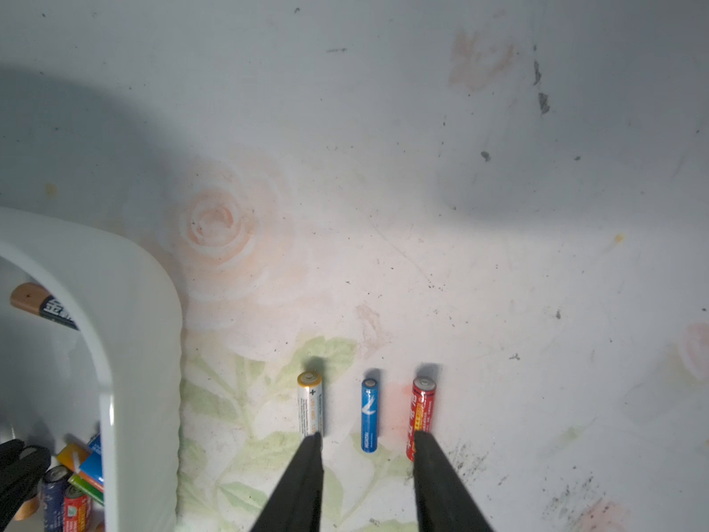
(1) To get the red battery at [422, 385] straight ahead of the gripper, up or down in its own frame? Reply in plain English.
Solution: In the gripper frame, pointing straight at the red battery at [422, 385] requires the gripper to move down.
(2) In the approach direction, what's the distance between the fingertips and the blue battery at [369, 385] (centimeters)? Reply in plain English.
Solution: Projected onto the approach axis, the distance from the fingertips to the blue battery at [369, 385] comes to 6.9 cm.
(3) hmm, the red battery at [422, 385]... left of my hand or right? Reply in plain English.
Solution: Relative to the end effector, the red battery at [422, 385] falls on the right.
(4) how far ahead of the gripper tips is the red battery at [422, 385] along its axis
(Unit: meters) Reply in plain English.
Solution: Moving straight along its axis, the tool tip reaches the level of the red battery at [422, 385] after 0.067 m.
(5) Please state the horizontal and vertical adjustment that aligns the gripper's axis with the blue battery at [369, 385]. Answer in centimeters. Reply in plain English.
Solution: To line the gripper up with the blue battery at [369, 385] in its own frame, it should move 0.6 cm to the right and 4.7 cm down.
